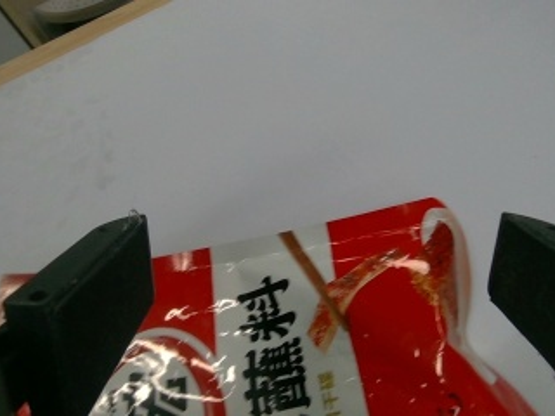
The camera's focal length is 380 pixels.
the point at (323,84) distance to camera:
25.8 centimetres
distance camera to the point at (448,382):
12.5 centimetres
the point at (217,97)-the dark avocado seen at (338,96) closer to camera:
Can't see any dark avocado
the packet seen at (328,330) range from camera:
14.9 centimetres
